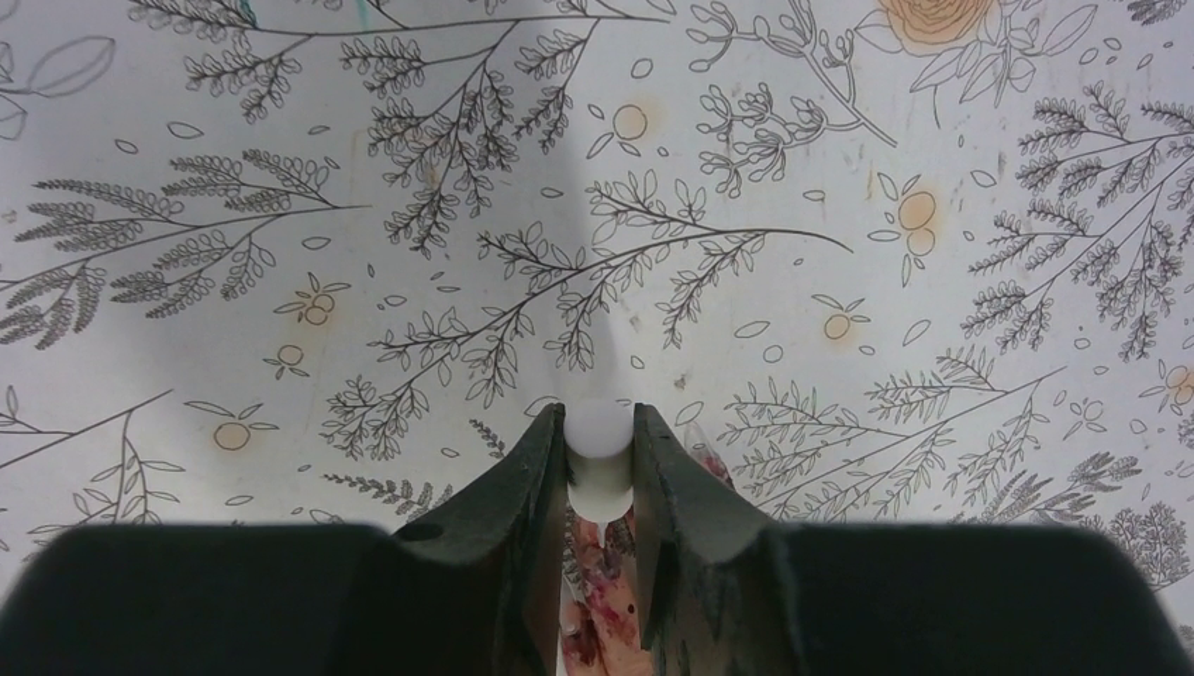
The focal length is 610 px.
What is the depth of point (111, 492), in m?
0.158
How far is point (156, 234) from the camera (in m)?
0.144
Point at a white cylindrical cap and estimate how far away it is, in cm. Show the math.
Pixel: (599, 421)
Opposite edges: (598, 400), (598, 521)
Size in the image = 521 − 400 = 121 px
Real size ≈ 2.8 cm
Depth = focal length × real size / size in the image = 610 × 2.8 / 121 = 14.1 cm
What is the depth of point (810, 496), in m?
0.205
